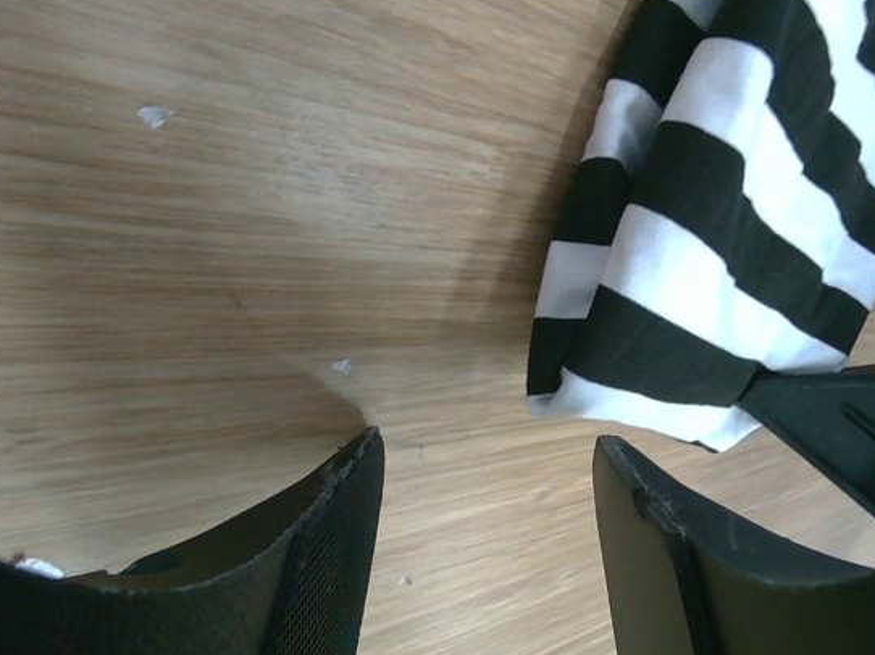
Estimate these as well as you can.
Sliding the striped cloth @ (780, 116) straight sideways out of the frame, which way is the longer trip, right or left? left
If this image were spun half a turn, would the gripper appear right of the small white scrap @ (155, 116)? no
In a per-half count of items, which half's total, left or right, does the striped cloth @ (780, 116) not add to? left
